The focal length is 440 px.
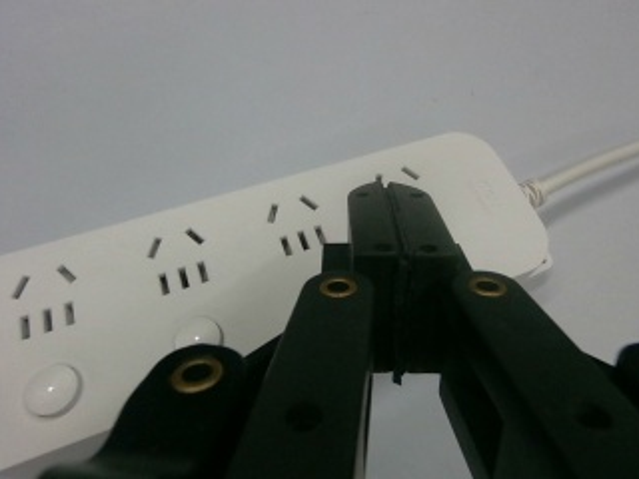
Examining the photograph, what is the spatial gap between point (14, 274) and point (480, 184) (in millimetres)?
166

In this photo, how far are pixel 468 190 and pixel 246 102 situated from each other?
127mm

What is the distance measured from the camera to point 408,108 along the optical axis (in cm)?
22.9

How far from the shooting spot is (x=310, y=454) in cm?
4.8

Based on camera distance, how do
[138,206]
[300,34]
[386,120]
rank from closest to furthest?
[138,206] → [386,120] → [300,34]

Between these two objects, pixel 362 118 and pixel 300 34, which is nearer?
pixel 362 118

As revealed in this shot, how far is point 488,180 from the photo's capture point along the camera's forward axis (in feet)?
0.548

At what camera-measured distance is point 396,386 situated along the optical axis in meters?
0.162

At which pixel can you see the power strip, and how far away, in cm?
(232, 270), 14.9 cm

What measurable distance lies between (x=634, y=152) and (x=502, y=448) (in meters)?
0.196

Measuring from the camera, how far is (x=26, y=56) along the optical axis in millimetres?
244

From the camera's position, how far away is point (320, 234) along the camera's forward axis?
0.157 m

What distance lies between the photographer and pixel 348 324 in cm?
6.8

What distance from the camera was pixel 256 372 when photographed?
69mm

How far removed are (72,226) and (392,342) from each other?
16.5cm

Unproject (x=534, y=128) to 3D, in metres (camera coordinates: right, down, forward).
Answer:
(0.115, -0.060, 0.223)

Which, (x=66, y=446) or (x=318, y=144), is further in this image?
(x=318, y=144)

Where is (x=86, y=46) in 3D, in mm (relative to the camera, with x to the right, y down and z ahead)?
(-127, -106, 249)
